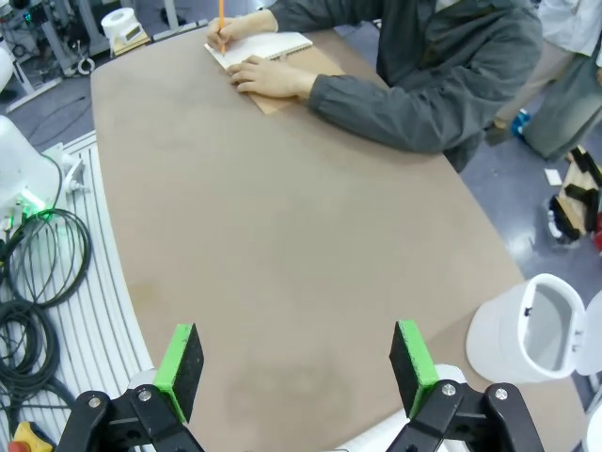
Between the spot at (229,74) and the spot at (461,139), the lens is nearest to the spot at (461,139).
Of the spot at (422,207) and the spot at (198,299), the more distant from the viewpoint is the spot at (422,207).
The distance separating the spot at (461,139) and the spot at (551,343) is roughly 37 centimetres.
Checking the spot at (578,236) against the spot at (293,380), the one with less depth is the spot at (293,380).
The camera sees the spot at (551,343) at a depth of 39 centimetres.
